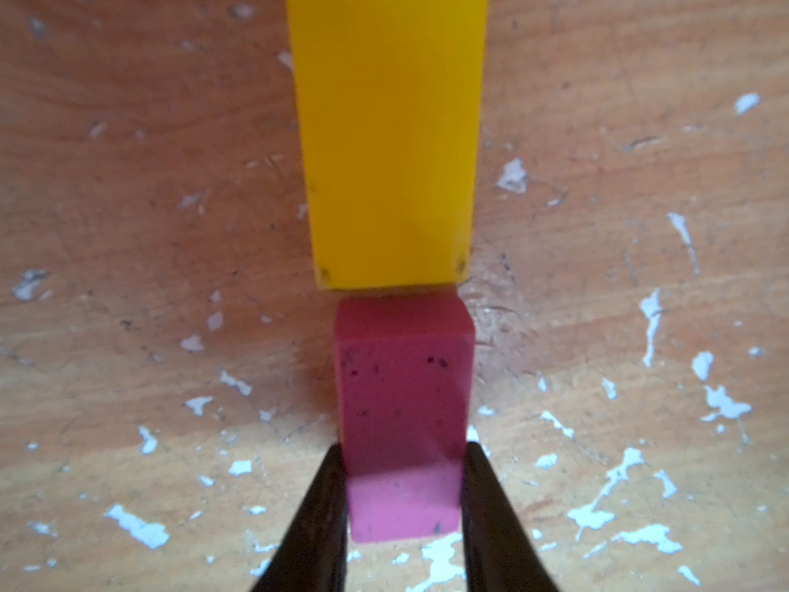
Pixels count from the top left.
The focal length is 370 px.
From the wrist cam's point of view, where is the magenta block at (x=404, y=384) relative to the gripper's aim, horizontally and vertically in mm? left 0 millimetres / up 32 millimetres
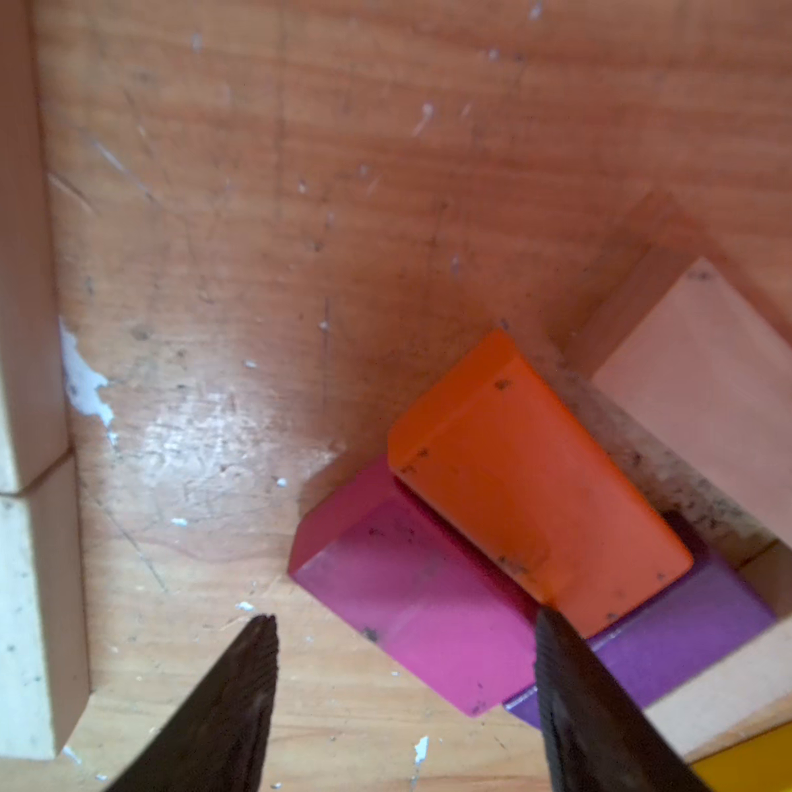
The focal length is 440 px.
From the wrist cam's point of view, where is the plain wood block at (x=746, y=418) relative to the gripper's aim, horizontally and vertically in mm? right 60 millimetres / up 48 millimetres
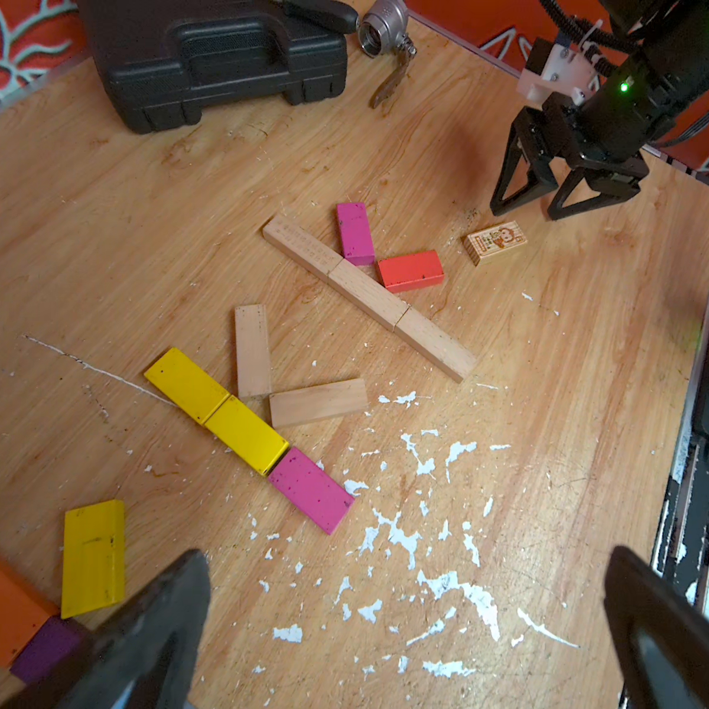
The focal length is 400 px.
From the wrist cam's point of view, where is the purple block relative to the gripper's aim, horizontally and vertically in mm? left 215 millimetres / down 170 millimetres
